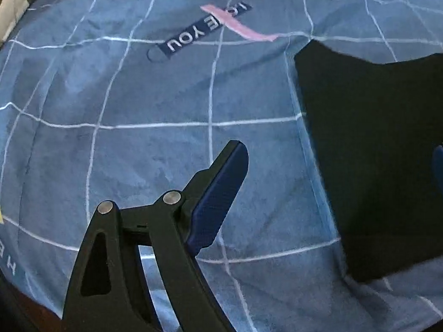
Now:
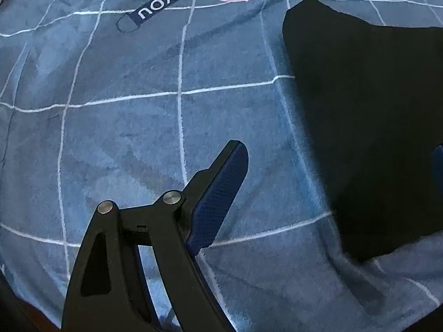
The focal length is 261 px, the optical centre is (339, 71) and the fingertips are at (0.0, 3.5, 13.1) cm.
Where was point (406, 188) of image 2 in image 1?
[415, 215]
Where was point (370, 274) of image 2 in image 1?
[379, 290]
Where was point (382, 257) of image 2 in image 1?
[390, 276]
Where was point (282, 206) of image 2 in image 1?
[303, 228]
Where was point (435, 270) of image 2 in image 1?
[440, 288]
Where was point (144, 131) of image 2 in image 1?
[177, 156]
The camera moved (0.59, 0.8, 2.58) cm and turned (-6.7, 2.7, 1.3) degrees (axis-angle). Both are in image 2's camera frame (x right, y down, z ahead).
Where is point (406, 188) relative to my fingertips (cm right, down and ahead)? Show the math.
Same point in image 1: (415, 215)
Lens distortion: too large to triangulate
Depth by eye ~ 18.4 cm
Right of the camera ~ 5.2 cm
Down from the camera ~ 9.1 cm
From the fingertips = (right, down, depth) - fingertips = (5.2, 9.1, 18.4) - (0.0, 3.5, 13.1) = (5.2, 5.6, 5.3) cm
Is that point where the fingertips would close? no
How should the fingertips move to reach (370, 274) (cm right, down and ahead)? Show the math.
Same point in image 1: (379, 290)
Lens distortion: too large to triangulate
Depth by eye ~ 13.8 cm
Right of the camera ~ 2.1 cm
Down from the camera ~ 14.0 cm
From the fingertips = (right, down, depth) - fingertips = (2.1, 14.0, 13.8) - (0.0, 3.5, 13.1) = (2.1, 10.5, 0.7) cm
Is that point where the fingertips would close? no
